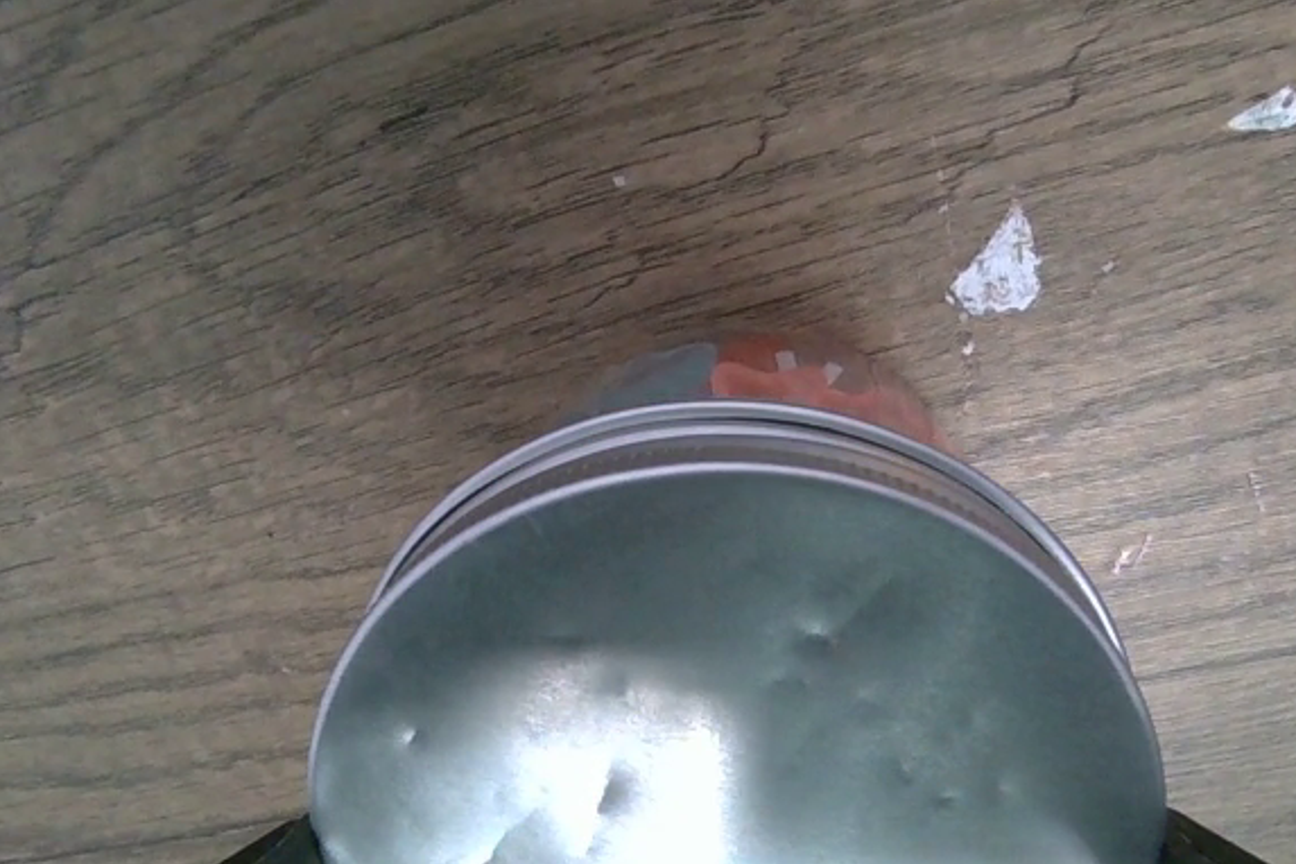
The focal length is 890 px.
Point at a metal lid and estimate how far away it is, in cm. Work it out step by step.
Pixel: (742, 740)
Opposite edges: (313, 738), (1154, 738)
Apparent size = 1154 - 313 = 841 px
True size ≈ 7.4 cm
Distance = focal length · true size / apparent size = 890 · 7.4 / 841 = 7.8 cm
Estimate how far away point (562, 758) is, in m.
0.078
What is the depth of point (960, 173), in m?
0.131
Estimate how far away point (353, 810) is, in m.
0.081
